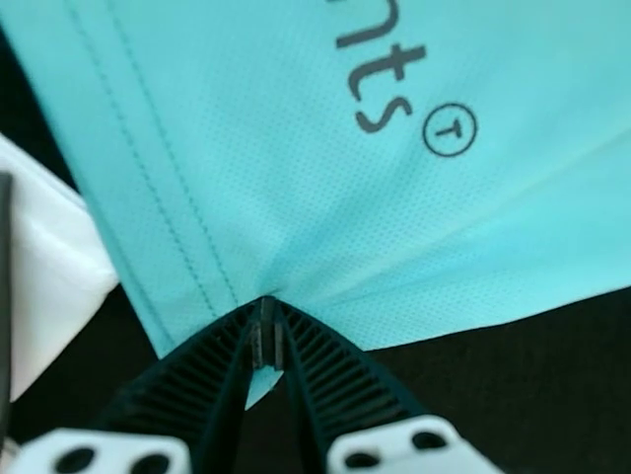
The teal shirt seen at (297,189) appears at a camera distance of 119 millimetres.
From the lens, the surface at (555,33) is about 113 millimetres away.
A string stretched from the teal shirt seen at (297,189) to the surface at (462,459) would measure 73 millimetres.
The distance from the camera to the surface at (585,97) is 119 millimetres.
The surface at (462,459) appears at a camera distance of 70 millimetres.
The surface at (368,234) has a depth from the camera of 122 millimetres.
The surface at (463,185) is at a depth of 121 millimetres.
